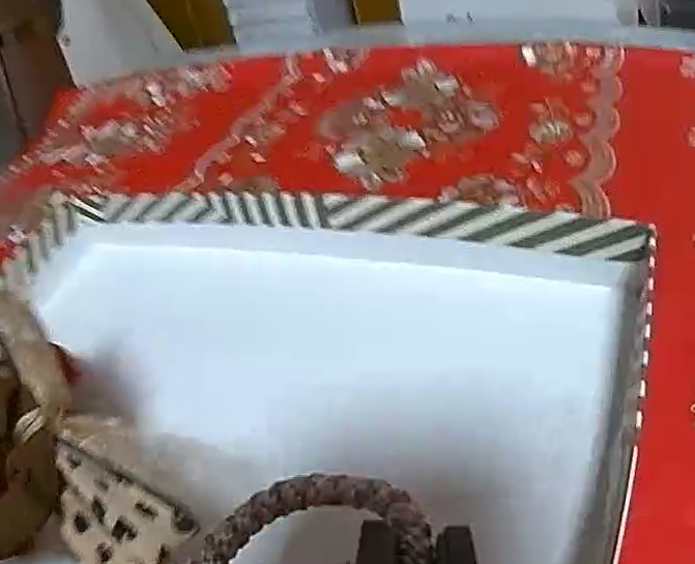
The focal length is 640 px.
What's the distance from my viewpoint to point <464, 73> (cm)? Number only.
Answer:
46.0
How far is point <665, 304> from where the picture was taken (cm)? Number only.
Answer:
24.6
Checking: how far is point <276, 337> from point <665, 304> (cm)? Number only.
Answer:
17.1
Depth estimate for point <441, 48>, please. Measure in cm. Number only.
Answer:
50.1
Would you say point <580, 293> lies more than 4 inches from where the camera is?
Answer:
yes
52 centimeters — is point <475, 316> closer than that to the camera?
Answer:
yes
